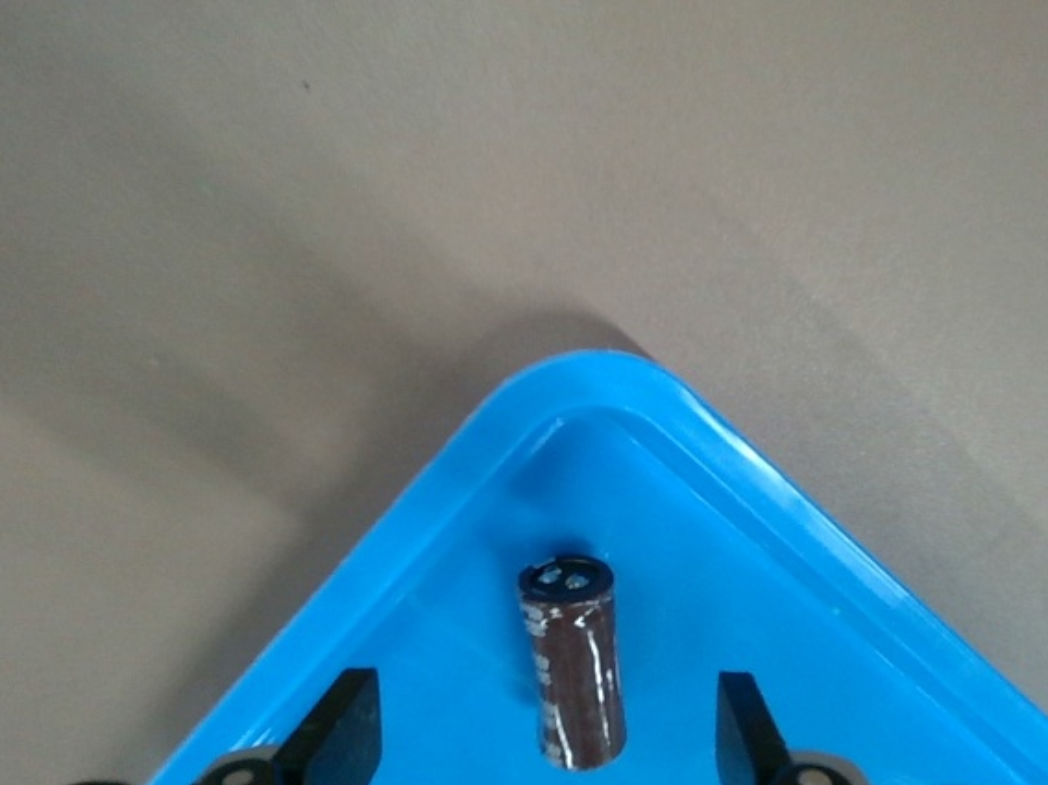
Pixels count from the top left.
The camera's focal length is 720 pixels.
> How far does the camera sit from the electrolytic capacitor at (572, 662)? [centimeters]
~20.7 centimeters.
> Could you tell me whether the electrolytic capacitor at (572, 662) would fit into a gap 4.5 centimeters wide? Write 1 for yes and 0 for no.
1
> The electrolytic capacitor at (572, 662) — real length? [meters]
~0.067 meters.
